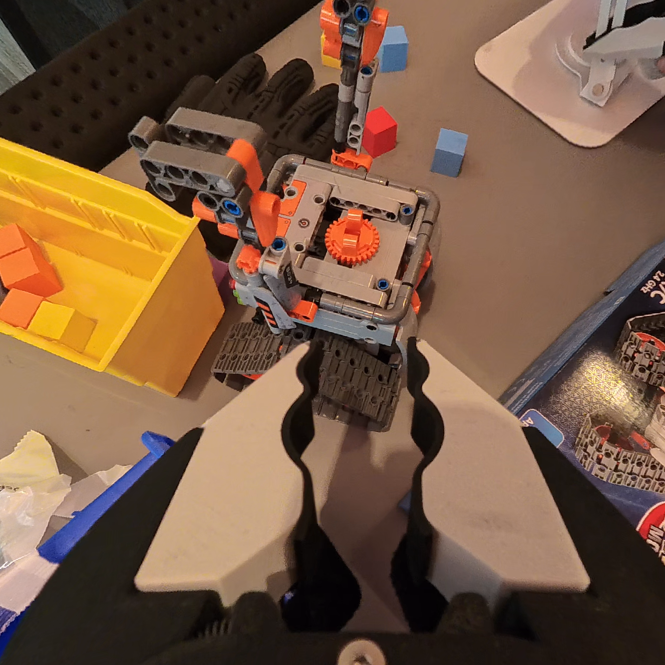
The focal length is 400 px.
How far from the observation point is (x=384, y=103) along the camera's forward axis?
434 mm

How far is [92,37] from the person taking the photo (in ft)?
1.423

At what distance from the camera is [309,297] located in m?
0.213

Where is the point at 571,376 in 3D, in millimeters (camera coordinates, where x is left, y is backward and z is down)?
(-153, -242, 29)

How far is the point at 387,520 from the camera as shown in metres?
0.263

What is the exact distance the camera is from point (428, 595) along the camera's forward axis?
0.238 metres

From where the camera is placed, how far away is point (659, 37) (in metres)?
0.337

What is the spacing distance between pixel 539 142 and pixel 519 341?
0.705 ft

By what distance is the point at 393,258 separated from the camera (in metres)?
0.226

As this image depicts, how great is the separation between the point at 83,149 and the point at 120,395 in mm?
225

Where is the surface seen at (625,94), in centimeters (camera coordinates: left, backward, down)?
(-30.3, -42.6, -23.8)

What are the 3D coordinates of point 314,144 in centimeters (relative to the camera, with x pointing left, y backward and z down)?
(1.3, -37.9, -15.7)

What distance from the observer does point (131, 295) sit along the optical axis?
1.136 ft

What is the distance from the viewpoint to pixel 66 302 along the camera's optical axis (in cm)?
34.5
